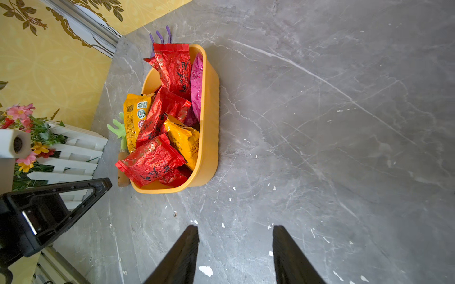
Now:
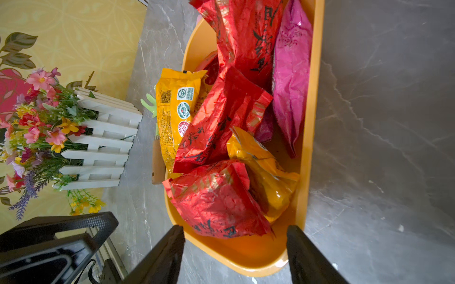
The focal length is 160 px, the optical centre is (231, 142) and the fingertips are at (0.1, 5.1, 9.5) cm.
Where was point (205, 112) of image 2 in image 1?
[153, 111]
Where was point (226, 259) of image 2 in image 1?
[164, 189]
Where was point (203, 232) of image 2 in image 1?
[152, 178]
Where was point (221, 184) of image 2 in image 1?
[156, 146]
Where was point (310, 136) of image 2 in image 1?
[203, 114]
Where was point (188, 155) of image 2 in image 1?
[143, 135]
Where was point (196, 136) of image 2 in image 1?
[148, 125]
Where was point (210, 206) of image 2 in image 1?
[153, 159]
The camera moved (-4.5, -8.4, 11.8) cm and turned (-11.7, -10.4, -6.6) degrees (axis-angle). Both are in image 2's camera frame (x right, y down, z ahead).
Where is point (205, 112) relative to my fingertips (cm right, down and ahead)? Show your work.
In image 1: (153, 111)
Lens distortion: small
Corrected for the turn = (153, 111) rotated by (11.7, 10.4, 6.6) degrees = (188, 71)
Shift in y = 71 − 112 = -41 px
Pixels from centre = 71 − 142 = -71 px
Depth = (focal length × move down − pixels from centre × move ahead) / shift = (160 × (-8.4) − (-71) × 11.8) / (-41) = (-1344 − (-837.8)) / (-41) = -506.2 / (-41) = 12.3 cm
Right of the camera ≈ -2.0 cm
Down from the camera ≈ -2.1 cm
From the fingertips = (right, down, depth) − fingertips = (-2.0, -2.1, 12.3) − (0.1, 5.1, 9.5) = (-2.1, -7.2, 2.8) cm
If I closed now, would that point be between the fingertips? no
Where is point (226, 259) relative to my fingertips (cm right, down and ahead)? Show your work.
In image 1: (164, 189)
Lens distortion: small
Corrected for the turn = (164, 189) rotated by (11.7, 10.4, 6.6) degrees = (195, 148)
Shift in y = 148 − 259 = -111 px
Pixels from centre = 148 − 142 = 6 px
Depth = (focal length × move down − pixels from centre × move ahead) / shift = (160 × (-8.4) − 6 × 11.8) / (-111) = (-1344 − 70.8) / (-111) = -1414.8 / (-111) = 12.7 cm
Right of the camera ≈ -0.4 cm
Down from the camera ≈ 8.7 cm
From the fingertips = (right, down, depth) − fingertips = (-0.4, 8.7, 12.7) − (0.1, 5.1, 9.5) = (-0.5, 3.6, 3.2) cm
If I closed now, would that point be between the fingertips? no
